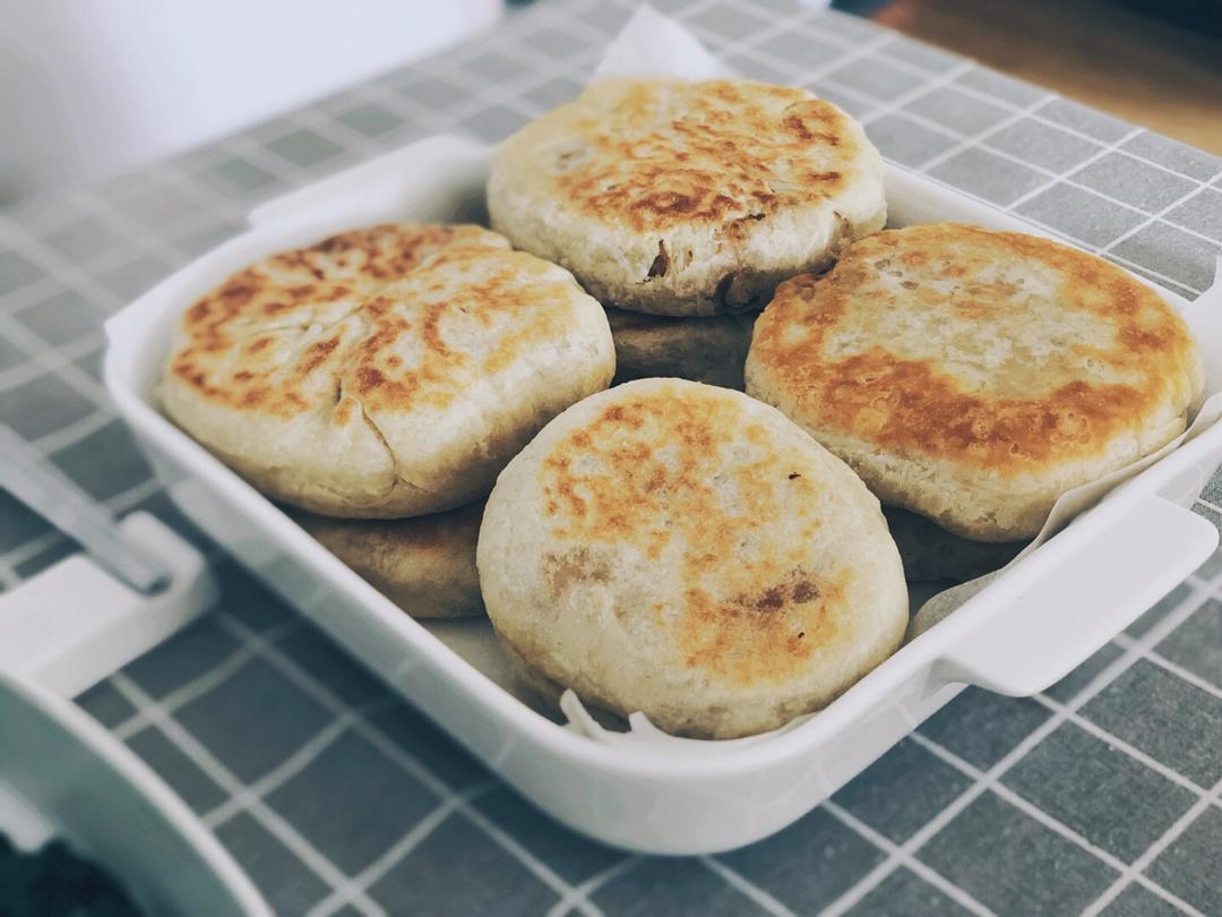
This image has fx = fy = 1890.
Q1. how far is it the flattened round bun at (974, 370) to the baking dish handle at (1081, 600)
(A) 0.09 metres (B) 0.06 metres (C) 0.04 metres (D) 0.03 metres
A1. (B)

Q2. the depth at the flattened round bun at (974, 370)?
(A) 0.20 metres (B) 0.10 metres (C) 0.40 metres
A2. (C)

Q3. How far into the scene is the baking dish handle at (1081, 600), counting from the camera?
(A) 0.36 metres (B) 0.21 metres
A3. (A)

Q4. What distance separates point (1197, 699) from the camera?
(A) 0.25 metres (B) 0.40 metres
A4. (B)

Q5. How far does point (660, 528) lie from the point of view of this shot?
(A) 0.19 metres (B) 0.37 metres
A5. (B)

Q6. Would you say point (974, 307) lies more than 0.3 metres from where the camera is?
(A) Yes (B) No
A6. (A)

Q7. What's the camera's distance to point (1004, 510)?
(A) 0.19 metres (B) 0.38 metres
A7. (B)

